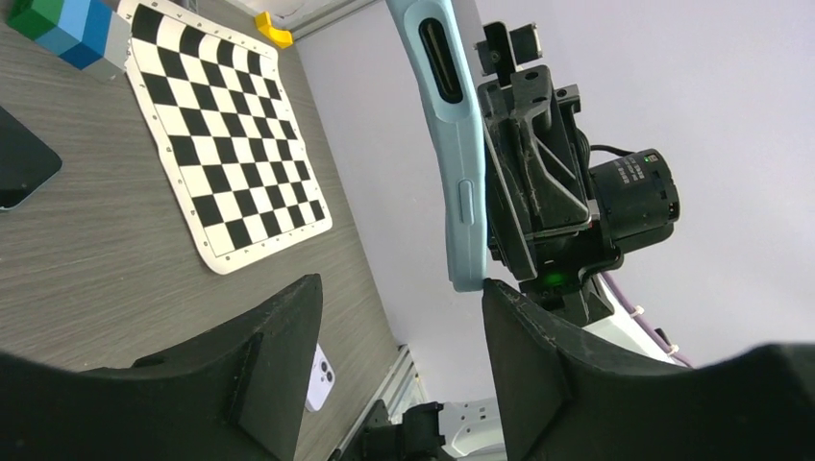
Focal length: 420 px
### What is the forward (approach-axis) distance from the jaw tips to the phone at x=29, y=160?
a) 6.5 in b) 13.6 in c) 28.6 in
a

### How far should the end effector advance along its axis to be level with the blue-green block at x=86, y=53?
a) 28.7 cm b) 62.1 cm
a

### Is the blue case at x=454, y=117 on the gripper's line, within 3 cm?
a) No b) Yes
a

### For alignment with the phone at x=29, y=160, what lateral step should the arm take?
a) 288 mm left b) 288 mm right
a

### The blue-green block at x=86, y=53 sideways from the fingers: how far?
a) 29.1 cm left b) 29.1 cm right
a

